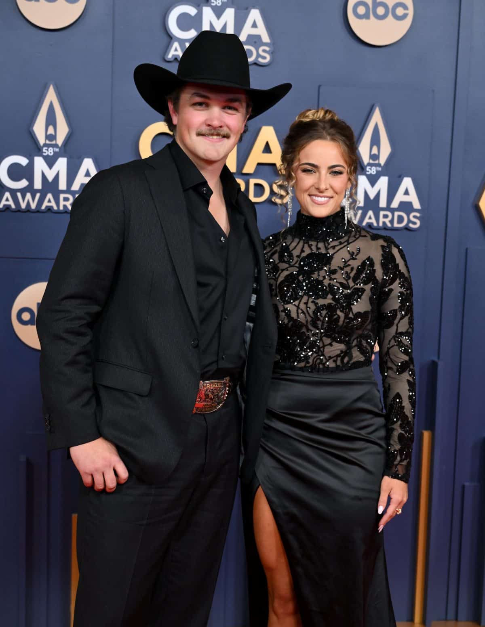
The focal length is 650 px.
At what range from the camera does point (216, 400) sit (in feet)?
5.43

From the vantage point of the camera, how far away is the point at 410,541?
263 cm

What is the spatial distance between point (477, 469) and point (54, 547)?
171 cm

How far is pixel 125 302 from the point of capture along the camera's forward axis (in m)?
1.53

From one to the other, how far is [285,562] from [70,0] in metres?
2.02

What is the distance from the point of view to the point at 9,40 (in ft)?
7.55

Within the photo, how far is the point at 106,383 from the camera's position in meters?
1.51

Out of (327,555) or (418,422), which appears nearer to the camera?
(327,555)

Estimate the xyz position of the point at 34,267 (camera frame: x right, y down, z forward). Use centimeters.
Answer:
(-77, -17, 239)

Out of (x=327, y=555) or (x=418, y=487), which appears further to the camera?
(x=418, y=487)

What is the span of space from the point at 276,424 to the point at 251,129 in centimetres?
117

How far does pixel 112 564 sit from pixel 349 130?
4.33 feet

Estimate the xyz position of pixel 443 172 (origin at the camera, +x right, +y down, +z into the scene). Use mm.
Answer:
(785, -549, 2514)

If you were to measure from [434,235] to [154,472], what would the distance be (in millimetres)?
1550

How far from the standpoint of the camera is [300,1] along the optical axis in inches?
94.0

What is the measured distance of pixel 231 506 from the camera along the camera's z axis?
1.80 metres

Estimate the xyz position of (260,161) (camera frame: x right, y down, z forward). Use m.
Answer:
(0.07, -0.57, 2.42)

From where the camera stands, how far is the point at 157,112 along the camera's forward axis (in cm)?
235

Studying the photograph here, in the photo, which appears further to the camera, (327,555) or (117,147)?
(117,147)

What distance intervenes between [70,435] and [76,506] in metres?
1.16

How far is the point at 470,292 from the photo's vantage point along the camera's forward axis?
256 centimetres
